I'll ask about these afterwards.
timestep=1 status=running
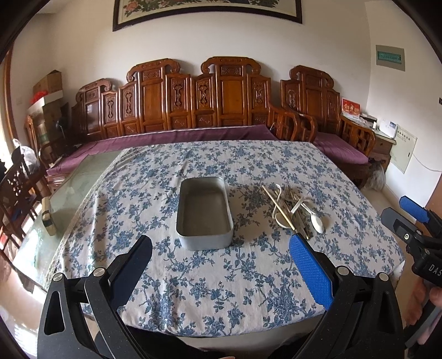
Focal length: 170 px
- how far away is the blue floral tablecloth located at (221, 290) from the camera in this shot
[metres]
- About 0.28 m.
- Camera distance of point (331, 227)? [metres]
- Estimated at 0.39 m.
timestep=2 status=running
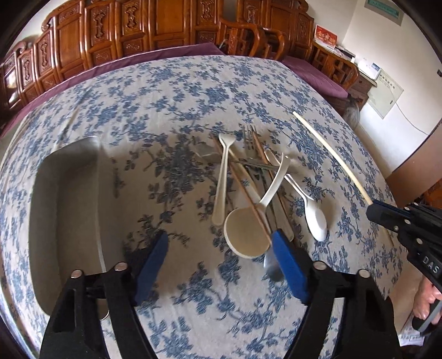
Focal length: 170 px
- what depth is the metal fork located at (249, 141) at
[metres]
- The metal fork located at (249, 141) sits about 0.26 m away.
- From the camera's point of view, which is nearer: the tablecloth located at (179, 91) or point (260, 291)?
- Point (260, 291) sits closer.
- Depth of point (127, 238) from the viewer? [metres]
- Maybe 0.17 m.
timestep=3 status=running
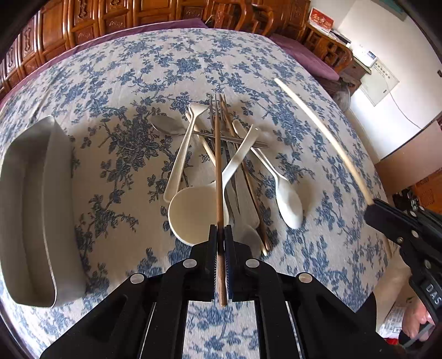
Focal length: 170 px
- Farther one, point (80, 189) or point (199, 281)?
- point (80, 189)
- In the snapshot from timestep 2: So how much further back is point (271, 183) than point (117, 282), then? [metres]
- Just about 0.14 m.
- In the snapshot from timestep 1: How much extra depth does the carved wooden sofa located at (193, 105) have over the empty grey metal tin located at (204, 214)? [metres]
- The carved wooden sofa located at (193, 105) sits 0.88 m further back.
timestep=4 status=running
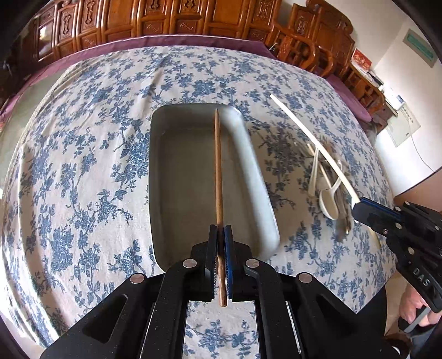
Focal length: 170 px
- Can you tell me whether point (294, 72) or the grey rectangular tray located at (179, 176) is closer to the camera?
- The grey rectangular tray located at (179, 176) is in front.
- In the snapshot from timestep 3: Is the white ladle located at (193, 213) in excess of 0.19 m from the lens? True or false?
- false
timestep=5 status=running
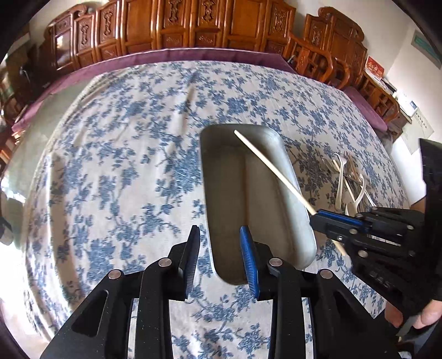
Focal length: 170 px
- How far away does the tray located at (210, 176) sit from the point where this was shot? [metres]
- It's about 0.25 m away.
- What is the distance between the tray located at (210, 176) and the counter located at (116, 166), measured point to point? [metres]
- It's about 0.16 m.
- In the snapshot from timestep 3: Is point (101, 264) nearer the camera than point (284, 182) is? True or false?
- true
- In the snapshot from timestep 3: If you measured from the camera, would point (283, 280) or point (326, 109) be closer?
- Point (283, 280) is nearer.
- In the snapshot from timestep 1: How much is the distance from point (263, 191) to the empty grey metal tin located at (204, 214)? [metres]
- About 0.20 m.
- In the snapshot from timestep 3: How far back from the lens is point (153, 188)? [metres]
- Somewhere near 0.16 m.
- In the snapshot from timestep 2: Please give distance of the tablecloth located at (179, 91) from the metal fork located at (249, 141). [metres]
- approx 0.19 m
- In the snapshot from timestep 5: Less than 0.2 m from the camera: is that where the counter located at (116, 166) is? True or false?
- false
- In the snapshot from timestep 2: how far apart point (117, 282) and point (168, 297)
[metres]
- Close to 0.11 m.
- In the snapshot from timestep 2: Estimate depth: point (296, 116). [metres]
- Its depth is about 0.32 m.
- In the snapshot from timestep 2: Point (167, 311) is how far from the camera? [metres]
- It's roughly 0.14 m from the lens.
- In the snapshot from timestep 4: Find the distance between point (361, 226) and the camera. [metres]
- 0.26 m, roughly.
